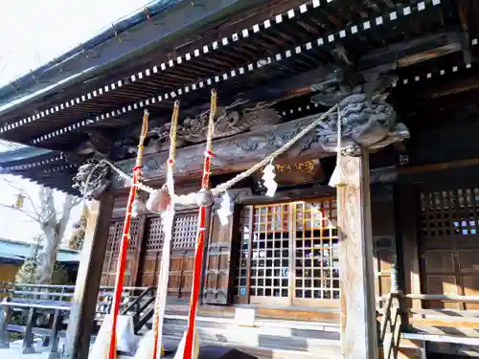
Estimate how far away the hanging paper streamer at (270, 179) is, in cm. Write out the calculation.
Edges: (267, 164), (272, 197)
Real size ≈ 37.2 cm
Size in the image = √((272 - 267)² + (197 - 164)²) = 33 px
Focal length ≈ 360 px
Depth = focal length · real size / size in the image = 360 · 37.2 / 33 = 405.8 cm
